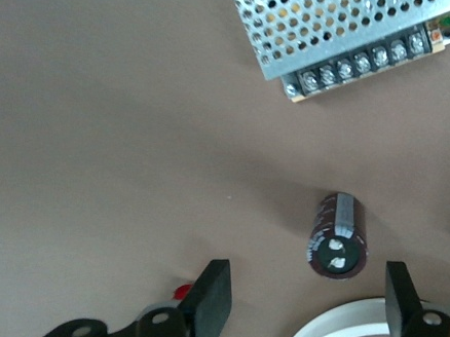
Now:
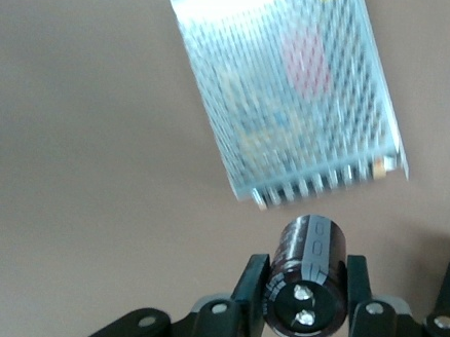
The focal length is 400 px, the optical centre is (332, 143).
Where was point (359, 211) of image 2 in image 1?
[413, 105]
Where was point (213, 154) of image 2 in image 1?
[236, 53]
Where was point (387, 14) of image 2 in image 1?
out of view
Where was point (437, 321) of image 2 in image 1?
on the gripper
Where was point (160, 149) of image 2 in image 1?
[175, 53]
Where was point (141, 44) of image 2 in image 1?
out of view
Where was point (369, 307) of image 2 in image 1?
on the gripper
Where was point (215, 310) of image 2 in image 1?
on the gripper
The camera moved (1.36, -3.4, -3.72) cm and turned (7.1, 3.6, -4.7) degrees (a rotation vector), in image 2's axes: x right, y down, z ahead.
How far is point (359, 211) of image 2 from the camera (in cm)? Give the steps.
Match in image 1: (413, 105)
Lens distortion: small
With the camera's turn undone = (413, 105) rotated by (-7.1, -3.6, 4.7) degrees = (388, 160)
Parallax in y = 160 - 211 = -51 px
Pixels from centre = 160 - 143 = 17 px
Depth = (focal length × move down - pixels from centre × move ahead) / parallax = (400 × (-3.4) - 17 × (-3.72)) / (-51) = (-1360 - (-63.24)) / (-51) = -1296.76 / (-51) = 25.4 cm
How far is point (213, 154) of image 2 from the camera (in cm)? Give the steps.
Match in image 1: (236, 53)
Lens distortion: small
With the camera's turn undone = (236, 53) rotated by (-7.1, -3.6, 4.7) degrees = (217, 94)
Parallax in y = 94 - 154 = -60 px
Pixels from centre = 94 - 143 = -49 px
Depth = (focal length × move down - pixels from centre × move ahead) / parallax = (400 × (-3.4) - (-49) × (-3.72)) / (-60) = (-1360 - 182.28) / (-60) = -1542.28 / (-60) = 25.7 cm
